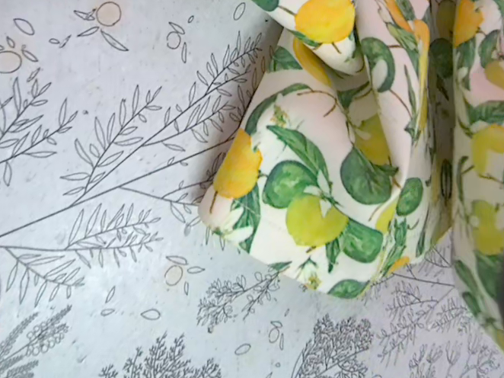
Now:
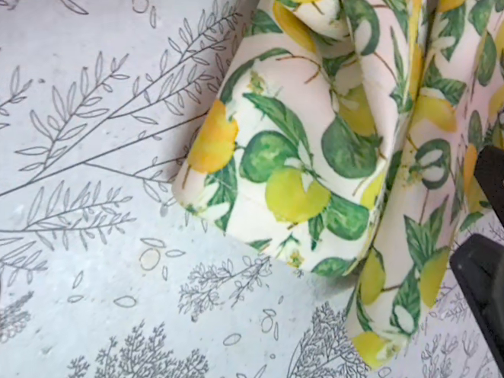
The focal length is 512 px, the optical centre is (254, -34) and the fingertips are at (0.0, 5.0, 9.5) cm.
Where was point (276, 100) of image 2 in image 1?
[297, 132]
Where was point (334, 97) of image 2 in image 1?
[350, 129]
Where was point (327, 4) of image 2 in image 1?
[345, 44]
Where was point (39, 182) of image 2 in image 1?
[80, 205]
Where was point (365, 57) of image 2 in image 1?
[382, 94]
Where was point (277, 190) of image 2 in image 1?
[297, 216]
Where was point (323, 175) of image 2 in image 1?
[341, 202]
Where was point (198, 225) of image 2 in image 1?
[217, 244]
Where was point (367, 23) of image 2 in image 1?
[383, 62]
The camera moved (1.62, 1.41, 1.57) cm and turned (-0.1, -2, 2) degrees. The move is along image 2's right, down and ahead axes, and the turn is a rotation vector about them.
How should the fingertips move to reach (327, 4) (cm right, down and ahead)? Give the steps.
Match in image 1: (345, 44)
Lens distortion: small
Without the rotation = (345, 44) rotated by (0.1, 2, -2) degrees = (366, 40)
Parallax in x = 366 - 327 = 39 px
Pixels from centre = 366 - 254 = 112 px
Depth = (focal length * move right - pixels from centre * move ahead) / parallax = (512 * 1.62 - 112 * 1.57) / 39 = (829.44 - 175.84) / 39 = 653.6 / 39 = 16.8 cm
Right of the camera = (x - centre x) * depth / focal length = (327 - 254) * 16.8 / 512 = 2.4 cm
Down from the camera = (y - centre y) * depth / focal length = (4 - (-34)) * 16.8 / 512 = 1.2 cm
Offset = (right, down, depth) - fingertips = (2.4, 1.2, 16.8) - (0.0, 5.0, 9.5) = (2.4, -3.8, 7.3) cm
Between the fingers? no
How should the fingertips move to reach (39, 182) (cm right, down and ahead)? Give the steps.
Match in image 1: (80, 205)
Lens distortion: small
Without the rotation = (80, 205) rotated by (0.1, 2, -2) degrees = (108, 207)
Parallax in x = 108 - 39 = 69 px
Pixels from centre = 108 - 254 = -146 px
Depth = (focal length * move right - pixels from centre * move ahead) / parallax = (512 * 1.62 - (-146) * 1.57) / 69 = (829.44 - (-229.22)) / 69 = 1058.66 / 69 = 15.3 cm
Right of the camera ~ -6.5 cm
Down from the camera ~ 6.1 cm
Offset = (right, down, depth) - fingertips = (-6.5, 6.1, 15.3) - (0.0, 5.0, 9.5) = (-6.5, 1.1, 5.8) cm
Between the fingers? no
